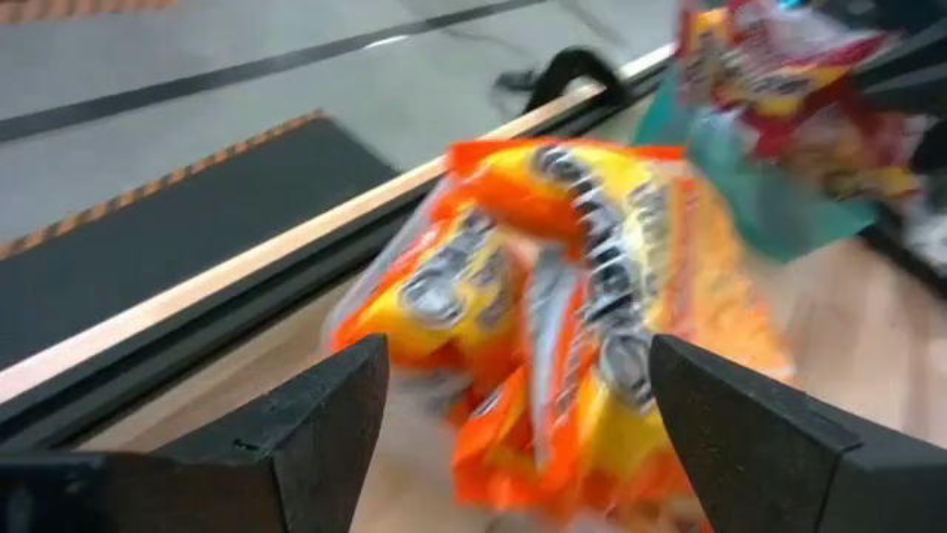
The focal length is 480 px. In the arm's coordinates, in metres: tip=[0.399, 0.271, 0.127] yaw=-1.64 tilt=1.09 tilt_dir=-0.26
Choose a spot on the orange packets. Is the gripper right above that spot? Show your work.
Orange packets: pixel (570, 310)
Spot straight below the gripper: (453, 439)
Gap right in the picture: about 0.021 m
Gap up in the picture: about 0.026 m
Picture right, in the arm's axes = (cos(yaw), sin(yaw)) = (cos(-1.64), sin(-1.64)) = (-0.069, -0.998)
Picture up, in the arm's axes = (-sin(yaw), cos(yaw)) = (0.998, -0.069)
Move = gap right * picture right + gap up * picture up = 0.021 * (-0.069, -0.998) + 0.026 * (0.998, -0.069) = (0.024, -0.023) m
New position = tip + move = (0.399, 0.271) + (0.024, -0.023) = (0.423, 0.248) m
Distance to move = sqrt(0.024^2 + (-0.023)^2) = 0.033 m
Lined up (within 0.02 m)? 0.033 >= 0.02, so no
